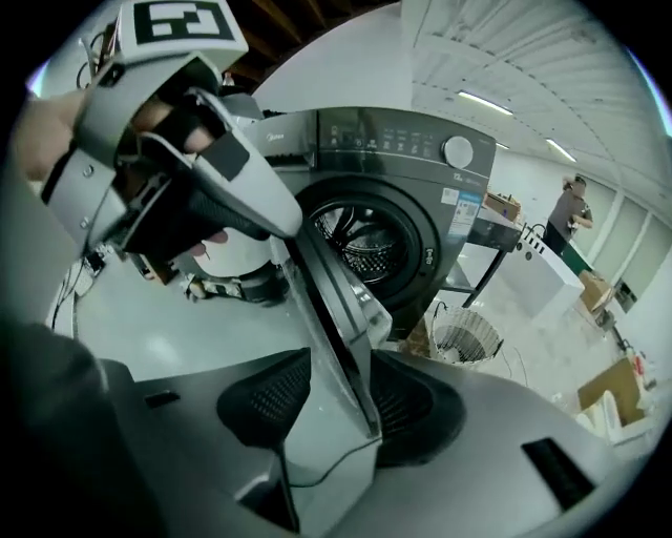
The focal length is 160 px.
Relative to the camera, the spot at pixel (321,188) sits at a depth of 0.351 metres.
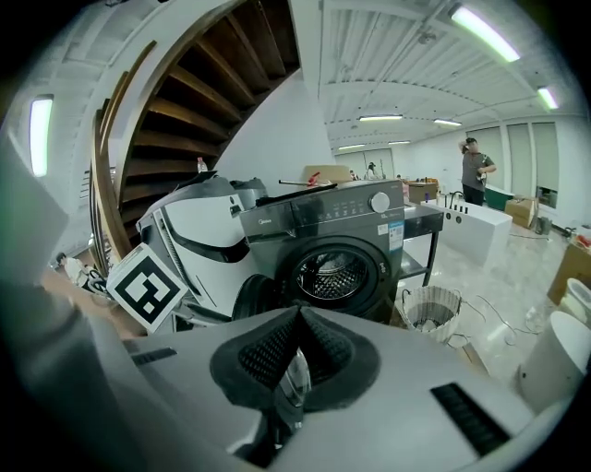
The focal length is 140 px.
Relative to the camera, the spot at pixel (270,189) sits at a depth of 1.932 metres.
